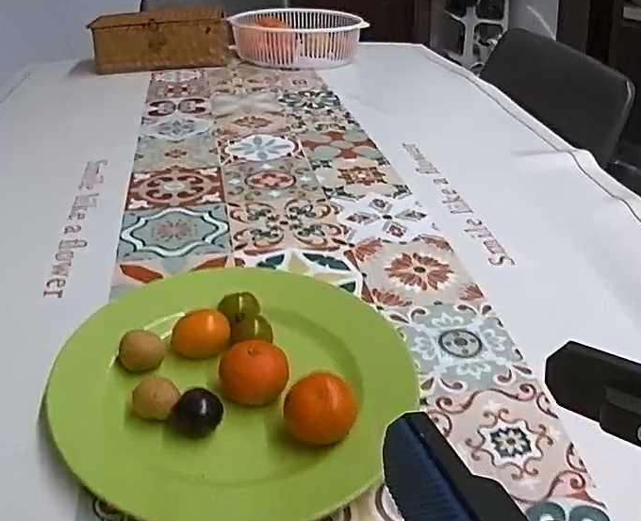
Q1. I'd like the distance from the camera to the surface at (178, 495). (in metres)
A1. It's 0.263 metres away.

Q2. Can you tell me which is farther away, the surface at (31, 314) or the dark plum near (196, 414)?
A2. It's the surface at (31, 314).

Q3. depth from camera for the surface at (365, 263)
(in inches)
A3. Approximately 18.8 inches.

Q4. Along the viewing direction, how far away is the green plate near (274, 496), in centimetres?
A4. Depth: 26.9 centimetres.

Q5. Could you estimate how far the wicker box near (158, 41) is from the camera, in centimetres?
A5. Close to 97.2 centimetres.

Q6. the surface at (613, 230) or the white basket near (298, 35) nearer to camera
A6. The nearer one is the surface at (613, 230).

